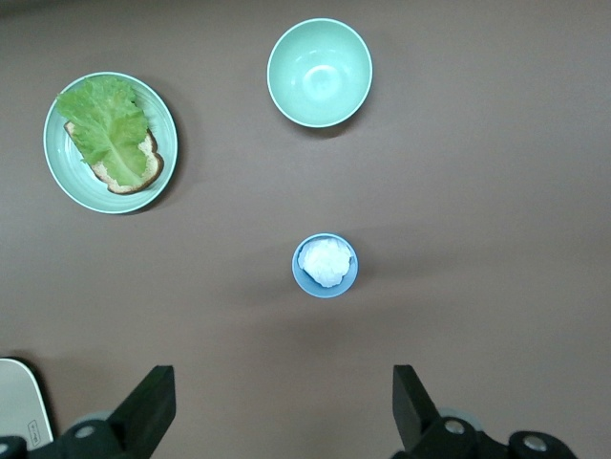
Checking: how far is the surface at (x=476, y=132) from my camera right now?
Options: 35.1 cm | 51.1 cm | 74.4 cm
51.1 cm
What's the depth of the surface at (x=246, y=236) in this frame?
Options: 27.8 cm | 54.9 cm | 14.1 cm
54.9 cm
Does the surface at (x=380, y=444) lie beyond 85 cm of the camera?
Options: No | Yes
No
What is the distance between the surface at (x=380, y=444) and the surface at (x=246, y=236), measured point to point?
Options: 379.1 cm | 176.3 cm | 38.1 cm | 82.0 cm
38.1 cm
